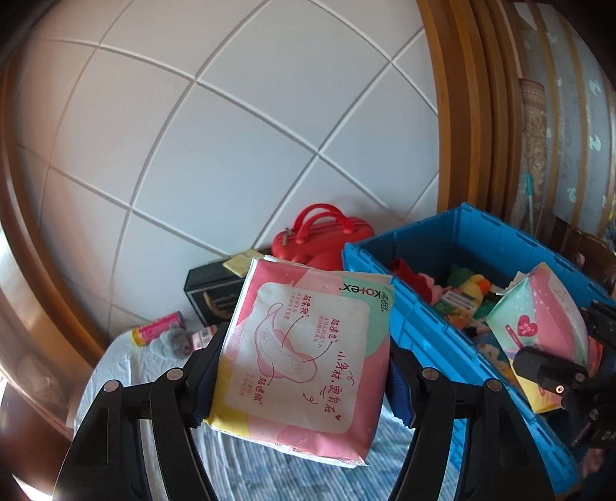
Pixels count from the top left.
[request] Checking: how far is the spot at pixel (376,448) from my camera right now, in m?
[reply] 0.368m
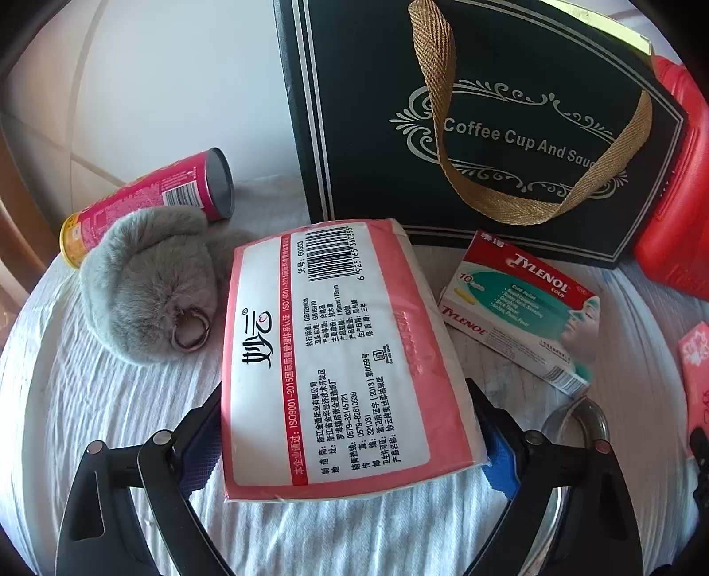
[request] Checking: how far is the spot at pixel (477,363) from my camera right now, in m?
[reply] 0.134m
